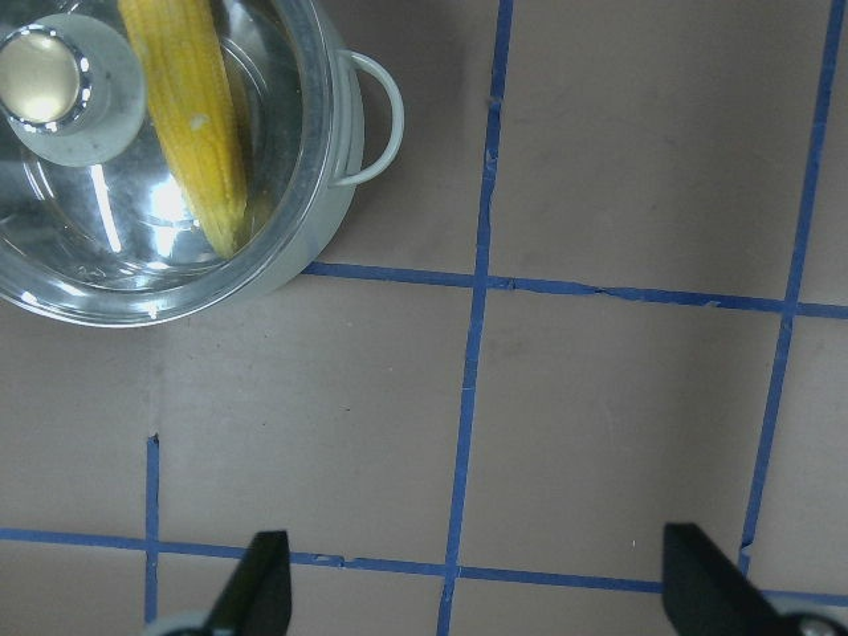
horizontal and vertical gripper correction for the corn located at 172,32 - 6.3in left; 8.1in up
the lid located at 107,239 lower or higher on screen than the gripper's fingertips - higher
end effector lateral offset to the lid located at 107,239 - 8.4in left
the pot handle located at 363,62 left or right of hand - left
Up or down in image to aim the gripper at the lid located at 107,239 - up
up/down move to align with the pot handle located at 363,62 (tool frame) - 7.0in up
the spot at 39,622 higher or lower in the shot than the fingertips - lower
